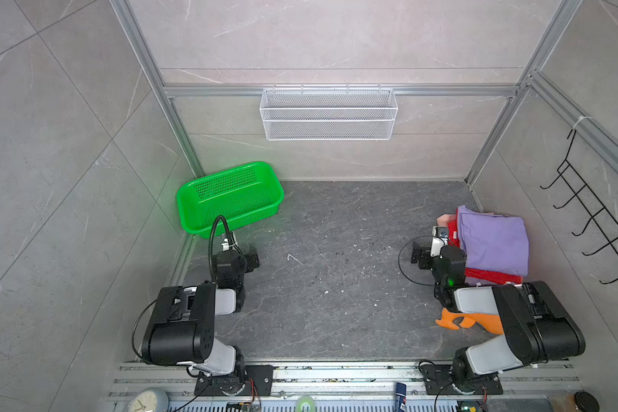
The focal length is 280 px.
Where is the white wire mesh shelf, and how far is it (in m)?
(372, 121), 1.005 m
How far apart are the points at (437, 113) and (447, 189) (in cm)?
35.3
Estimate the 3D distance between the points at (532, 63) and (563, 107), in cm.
20.0
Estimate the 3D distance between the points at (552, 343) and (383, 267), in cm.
55.2
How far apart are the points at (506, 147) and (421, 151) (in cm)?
30.4
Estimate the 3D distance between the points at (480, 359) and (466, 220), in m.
0.454
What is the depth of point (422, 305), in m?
0.886
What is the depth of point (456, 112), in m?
1.020
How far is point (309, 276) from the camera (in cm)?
94.3
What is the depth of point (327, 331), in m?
0.834
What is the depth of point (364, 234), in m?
1.056
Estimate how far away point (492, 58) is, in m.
0.874
